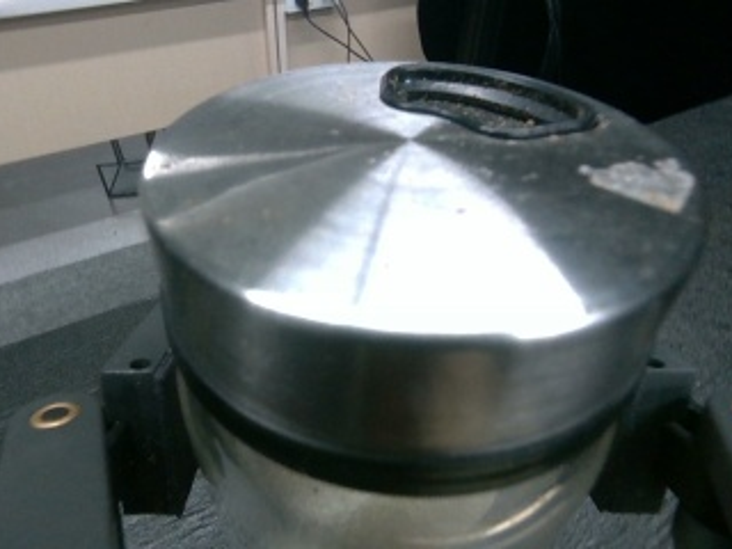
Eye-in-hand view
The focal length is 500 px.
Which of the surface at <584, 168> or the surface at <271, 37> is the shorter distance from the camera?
The surface at <584, 168>
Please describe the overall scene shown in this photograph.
A container with a shiny, round metal lid fills most of the view, with dark gripper parts on either side of it. The lid has a dark-rimmed opening near its far edge and a pale, worn patch to the right. Behind it are a beige panel, some dark cables and a black object.
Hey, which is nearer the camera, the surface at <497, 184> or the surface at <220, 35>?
The surface at <497, 184>
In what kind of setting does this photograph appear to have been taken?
An indoor room
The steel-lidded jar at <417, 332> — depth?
48 mm
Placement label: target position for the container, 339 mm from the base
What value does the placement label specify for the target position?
339 mm
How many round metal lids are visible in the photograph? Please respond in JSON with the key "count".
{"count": 1}
